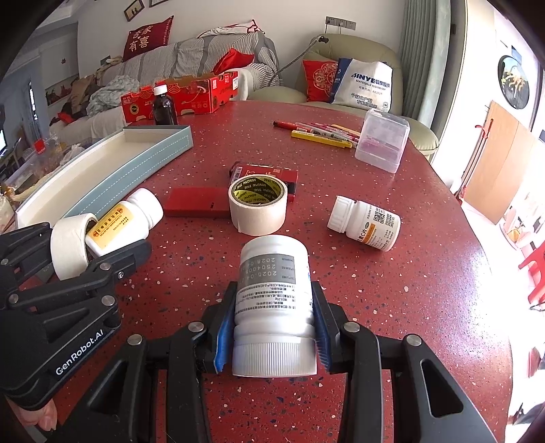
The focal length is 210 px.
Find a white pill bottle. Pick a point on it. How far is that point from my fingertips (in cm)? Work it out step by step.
Where the fingertips would meet: at (276, 291), depth: about 12.9 cm
White pill bottle: at (273, 308), depth: about 8.4 cm
Forward = object depth - fingertip depth = 8.4 - 12.9 = -4.5 cm
Right of the fingertips: about -0.2 cm
Down from the fingertips: about -0.5 cm
Straight-line distance = sqrt(forward^2 + right^2 + down^2) = sqrt((-4.5)^2 + (-0.2)^2 + (-0.5)^2) = 4.5 cm
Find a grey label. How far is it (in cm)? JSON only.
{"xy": [267, 268], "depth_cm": 9.6}
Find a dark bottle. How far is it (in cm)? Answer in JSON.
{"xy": [163, 105], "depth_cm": 27.8}
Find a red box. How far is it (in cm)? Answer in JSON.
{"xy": [203, 94], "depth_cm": 39.2}
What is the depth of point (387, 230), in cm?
14.5
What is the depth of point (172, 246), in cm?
16.0
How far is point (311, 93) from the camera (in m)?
1.060
